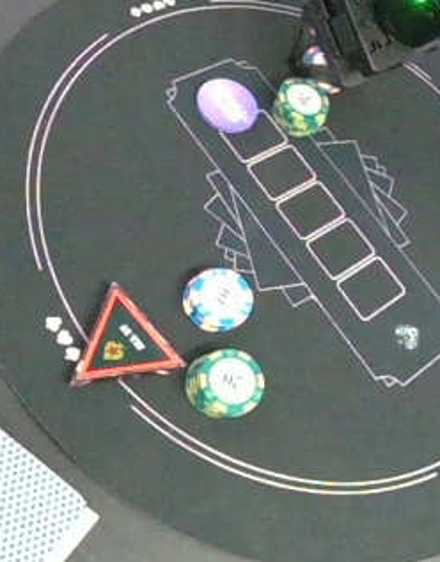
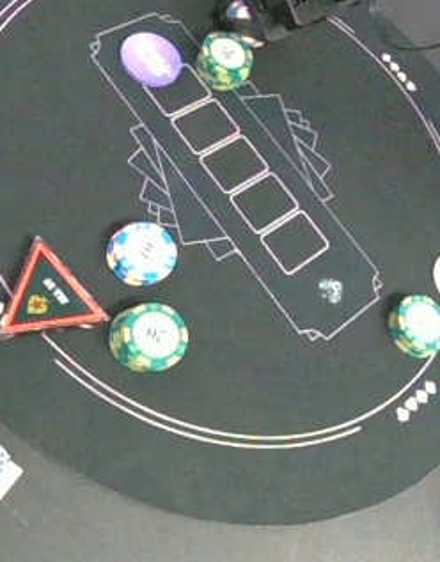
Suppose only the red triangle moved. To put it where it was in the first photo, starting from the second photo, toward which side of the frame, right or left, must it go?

Right

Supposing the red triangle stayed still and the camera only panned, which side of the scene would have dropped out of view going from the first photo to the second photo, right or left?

Left

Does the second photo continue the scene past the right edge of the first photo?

Yes

